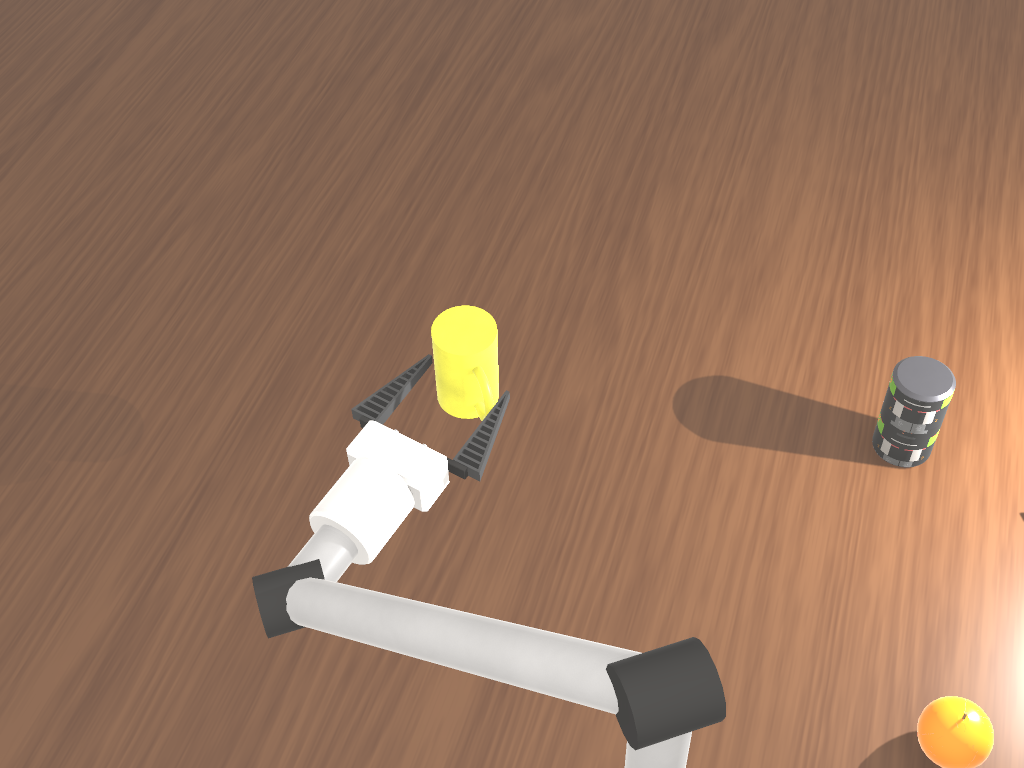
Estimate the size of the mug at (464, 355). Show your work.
Real span ≈ 12.2 cm
Edge pixels: (463, 306), (466, 418)
Span in the image = √((466 - 463)² + (418 - 306)²) = 112 px
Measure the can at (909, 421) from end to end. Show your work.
Real span ≈ 13.1 cm
Edge pixels: (895, 465), (931, 358)
Span in the image = √((931 - 895)² + (465 - 358)²) = 113 px
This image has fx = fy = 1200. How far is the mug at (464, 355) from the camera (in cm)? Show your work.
Distance = focal length × real span / span in the image = 1200 × 12.2 / 112 = 130.7 cm
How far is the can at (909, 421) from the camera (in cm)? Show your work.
Distance = focal length × real span / span in the image = 1200 × 13.1 / 113 = 139.1 cm
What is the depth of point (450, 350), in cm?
120.9
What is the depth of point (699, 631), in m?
1.235
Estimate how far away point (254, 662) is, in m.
1.227
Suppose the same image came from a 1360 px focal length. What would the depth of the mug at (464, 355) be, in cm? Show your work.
Distance = focal length × real span / span in the image = 1360 × 12.2 / 112 = 148.1 cm
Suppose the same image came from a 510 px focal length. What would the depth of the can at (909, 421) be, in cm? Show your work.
Distance = focal length × real span / span in the image = 510 × 13.1 / 113 = 59.1 cm
